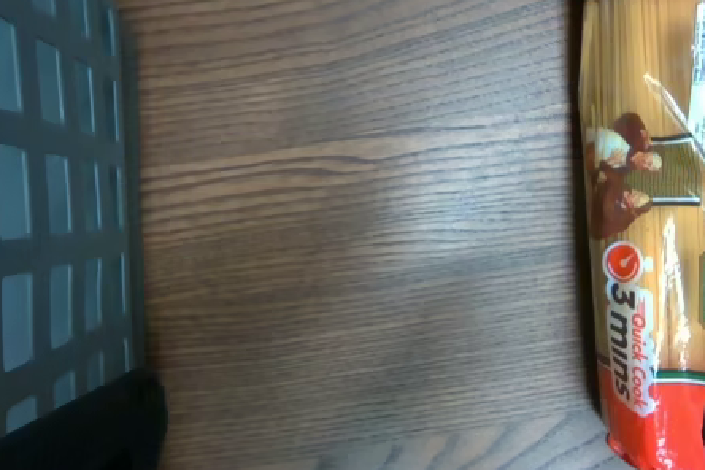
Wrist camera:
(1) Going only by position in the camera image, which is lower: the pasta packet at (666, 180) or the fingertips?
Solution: The fingertips are lower in the camera image.
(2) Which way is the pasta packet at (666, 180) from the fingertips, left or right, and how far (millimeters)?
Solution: From here, 105 mm right.
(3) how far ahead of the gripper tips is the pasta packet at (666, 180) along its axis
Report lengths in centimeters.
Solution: 13.7 cm in the pointing direction.
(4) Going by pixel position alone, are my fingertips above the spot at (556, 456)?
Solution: Yes.
